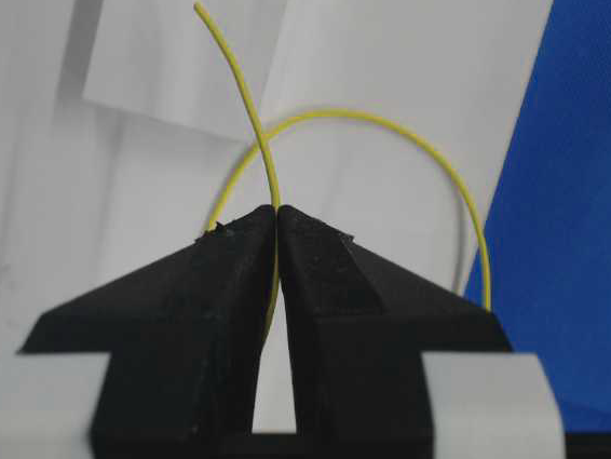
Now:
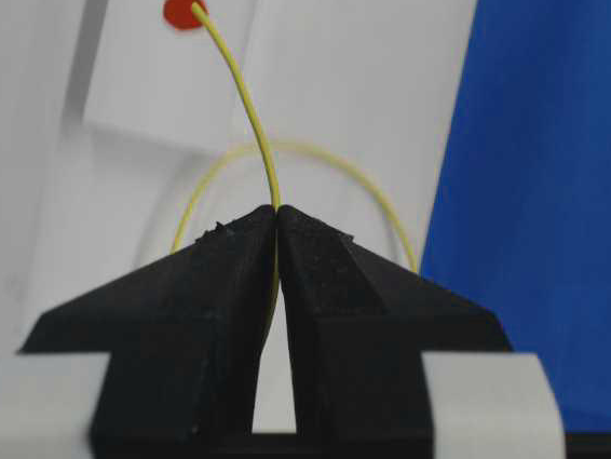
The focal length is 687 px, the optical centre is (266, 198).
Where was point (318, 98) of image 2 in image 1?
[374, 57]
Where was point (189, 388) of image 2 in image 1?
on the gripper
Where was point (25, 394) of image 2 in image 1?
on the gripper
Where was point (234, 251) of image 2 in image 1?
on the gripper
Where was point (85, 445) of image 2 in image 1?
on the gripper
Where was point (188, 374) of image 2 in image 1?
on the gripper
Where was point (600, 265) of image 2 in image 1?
out of view
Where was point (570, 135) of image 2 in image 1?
out of view
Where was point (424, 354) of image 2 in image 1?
on the gripper
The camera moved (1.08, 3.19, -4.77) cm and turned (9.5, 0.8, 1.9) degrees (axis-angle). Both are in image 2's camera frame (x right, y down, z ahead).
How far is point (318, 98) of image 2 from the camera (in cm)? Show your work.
In image 1: (374, 57)
Lens distortion: small
With the camera's turn undone = (374, 57) rotated by (-9.5, -0.8, -1.9) degrees = (359, 170)
Parallax in y = 170 - 98 = 72 px
Pixels from centre = 170 - 198 = -28 px
Depth = (focal length × move down - pixels from centre × move ahead) / parallax = (687 × 3.19 - (-28) × (-4.77)) / 72 = (2191.53 - 133.56) / 72 = 2057.97 / 72 = 28.6 cm
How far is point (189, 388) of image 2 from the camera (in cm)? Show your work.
In image 1: it moves with the camera, so can't triangulate
Depth ≈ 6.5 cm
